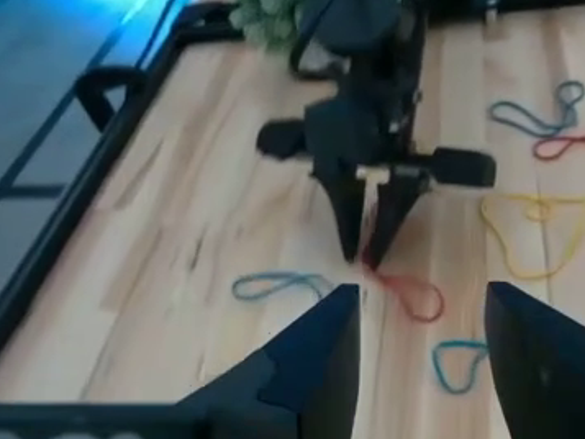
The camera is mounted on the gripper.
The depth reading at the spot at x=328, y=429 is 0.072 meters.
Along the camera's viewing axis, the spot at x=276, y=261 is 0.469 meters out.
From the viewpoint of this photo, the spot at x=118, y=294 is 0.498 meters away.
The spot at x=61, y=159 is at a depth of 2.344 meters.
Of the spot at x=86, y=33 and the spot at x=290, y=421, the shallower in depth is the spot at x=290, y=421.
